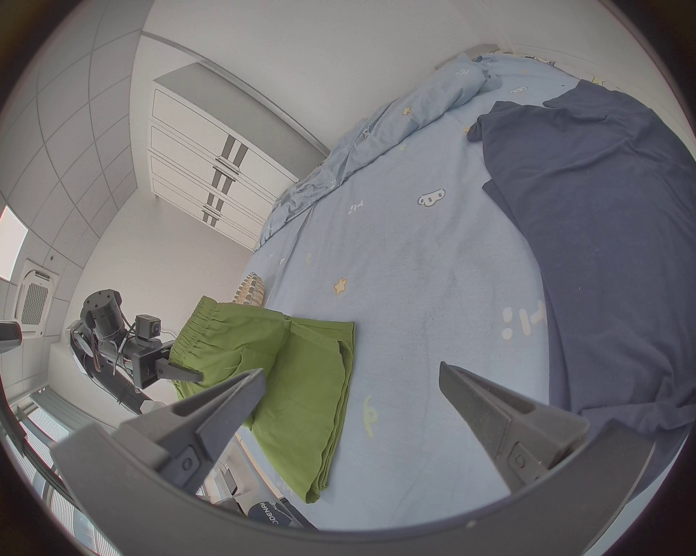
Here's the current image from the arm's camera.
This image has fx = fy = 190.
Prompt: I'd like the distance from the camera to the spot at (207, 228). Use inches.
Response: 89.7 inches

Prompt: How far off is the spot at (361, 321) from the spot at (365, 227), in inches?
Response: 8.5 inches

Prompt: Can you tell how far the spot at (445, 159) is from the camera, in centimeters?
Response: 31.6 centimeters

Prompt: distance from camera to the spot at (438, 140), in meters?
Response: 0.361 meters

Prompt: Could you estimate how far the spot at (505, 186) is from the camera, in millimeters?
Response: 195 millimeters

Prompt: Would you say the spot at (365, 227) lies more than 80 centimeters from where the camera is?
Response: no

